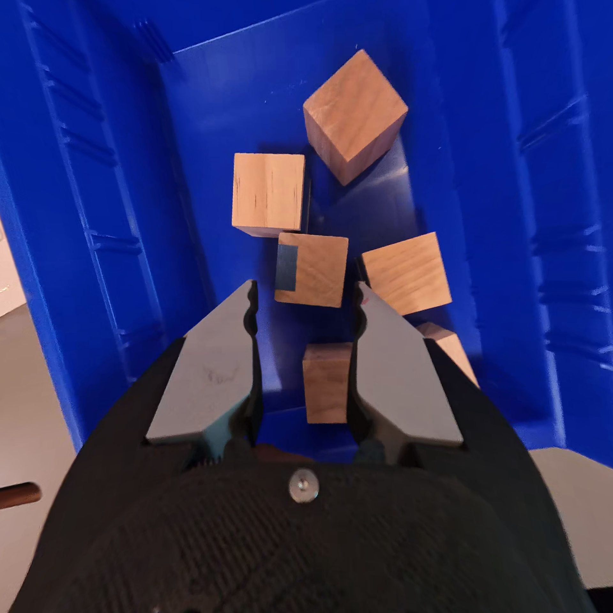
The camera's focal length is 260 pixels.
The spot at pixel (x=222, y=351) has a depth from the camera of 86 mm.
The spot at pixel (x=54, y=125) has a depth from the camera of 109 mm.
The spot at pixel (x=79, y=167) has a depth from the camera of 116 mm.
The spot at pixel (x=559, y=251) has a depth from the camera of 110 mm.
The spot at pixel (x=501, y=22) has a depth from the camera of 113 mm.
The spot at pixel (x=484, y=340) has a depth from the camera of 171 mm.
